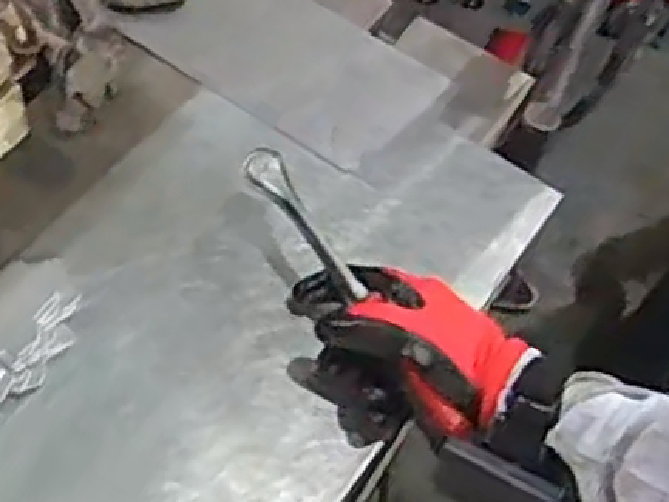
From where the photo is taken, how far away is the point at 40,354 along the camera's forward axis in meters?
0.616

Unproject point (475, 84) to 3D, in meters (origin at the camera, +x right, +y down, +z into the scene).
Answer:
(0.106, -0.131, 0.803)

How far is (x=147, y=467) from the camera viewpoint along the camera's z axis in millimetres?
607

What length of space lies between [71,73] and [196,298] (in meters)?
0.203

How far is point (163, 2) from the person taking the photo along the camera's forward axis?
0.783 meters

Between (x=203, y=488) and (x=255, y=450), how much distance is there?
0.128 ft

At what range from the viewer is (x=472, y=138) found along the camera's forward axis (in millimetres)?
772

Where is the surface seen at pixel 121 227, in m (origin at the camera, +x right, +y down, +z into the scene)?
(-0.148, -0.016, 0.689)

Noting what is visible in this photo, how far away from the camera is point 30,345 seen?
0.614 meters

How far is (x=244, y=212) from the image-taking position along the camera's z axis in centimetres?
71.1

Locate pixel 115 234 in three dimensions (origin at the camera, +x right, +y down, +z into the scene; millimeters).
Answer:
(-151, -11, 683)

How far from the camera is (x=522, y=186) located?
29.31 inches

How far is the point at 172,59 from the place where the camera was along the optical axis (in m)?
0.769

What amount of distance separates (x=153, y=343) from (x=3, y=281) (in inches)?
4.05

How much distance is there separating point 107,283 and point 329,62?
0.265 m

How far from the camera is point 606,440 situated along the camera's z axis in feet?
1.765
